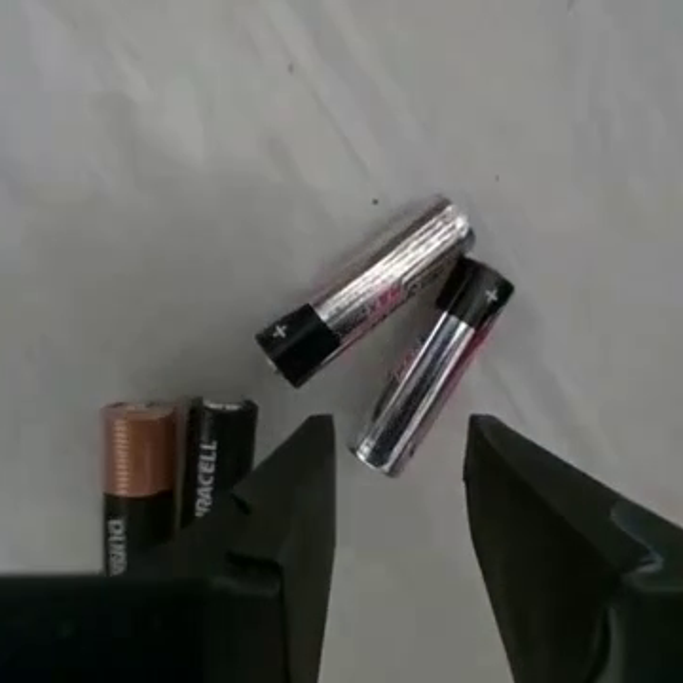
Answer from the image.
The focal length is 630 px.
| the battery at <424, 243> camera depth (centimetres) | 13 |
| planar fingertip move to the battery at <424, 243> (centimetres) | right: 0, then up: 3 |
